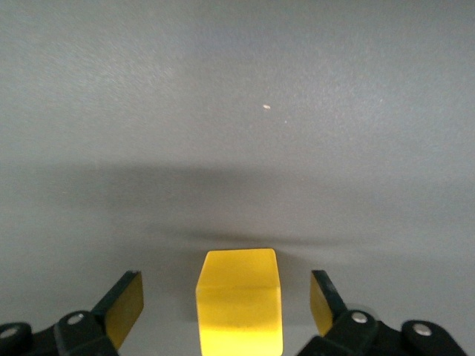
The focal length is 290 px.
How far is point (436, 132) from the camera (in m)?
0.194
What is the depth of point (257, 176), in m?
0.203
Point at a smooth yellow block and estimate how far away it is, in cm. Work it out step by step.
Location: (238, 288)
Opposite edges: (197, 305), (281, 301)
Span in pixels = √((281 − 197)² + (305 − 301)²) = 84 px
Real span ≈ 4.8 cm
Distance from the camera = focal length × real span / span in pixels = 290 × 4.8 / 84 = 16.6 cm
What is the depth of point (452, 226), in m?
0.205
